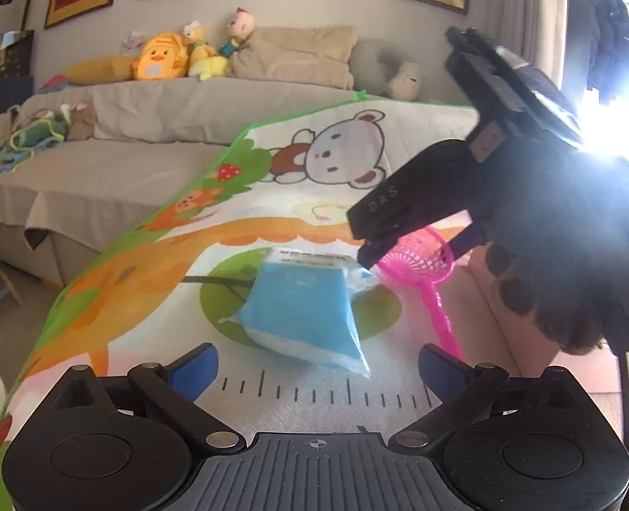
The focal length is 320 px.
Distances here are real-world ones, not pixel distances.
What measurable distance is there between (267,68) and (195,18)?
578mm

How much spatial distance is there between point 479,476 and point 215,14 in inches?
64.52

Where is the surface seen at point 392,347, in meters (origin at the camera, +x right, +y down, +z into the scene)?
(0.054, 0.063, 0.211)

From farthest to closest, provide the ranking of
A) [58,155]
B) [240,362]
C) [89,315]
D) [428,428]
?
[58,155] → [89,315] → [240,362] → [428,428]

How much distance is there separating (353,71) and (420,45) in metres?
0.351

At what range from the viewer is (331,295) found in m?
0.178

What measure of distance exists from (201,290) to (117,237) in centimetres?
57.9

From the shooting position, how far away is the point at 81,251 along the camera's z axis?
0.720 metres

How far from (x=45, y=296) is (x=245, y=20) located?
51.83 inches

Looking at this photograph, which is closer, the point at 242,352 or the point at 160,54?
the point at 242,352

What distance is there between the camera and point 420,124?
585 mm

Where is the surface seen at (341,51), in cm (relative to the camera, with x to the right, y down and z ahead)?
(10.2, -79.1, 106.2)

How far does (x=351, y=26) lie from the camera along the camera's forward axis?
3.562ft

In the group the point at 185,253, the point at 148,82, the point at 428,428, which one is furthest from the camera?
the point at 148,82

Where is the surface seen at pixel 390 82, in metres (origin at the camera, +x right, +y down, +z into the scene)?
(0.285, -0.662, 1.077)

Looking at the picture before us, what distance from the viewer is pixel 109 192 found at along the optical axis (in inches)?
25.52

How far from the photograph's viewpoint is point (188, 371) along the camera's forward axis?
0.105 m

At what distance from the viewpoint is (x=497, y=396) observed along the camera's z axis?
75 mm

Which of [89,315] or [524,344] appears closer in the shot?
[524,344]

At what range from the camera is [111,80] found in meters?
1.124

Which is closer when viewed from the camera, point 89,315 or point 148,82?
point 89,315

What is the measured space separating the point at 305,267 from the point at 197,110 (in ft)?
3.848

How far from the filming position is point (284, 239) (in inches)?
12.95
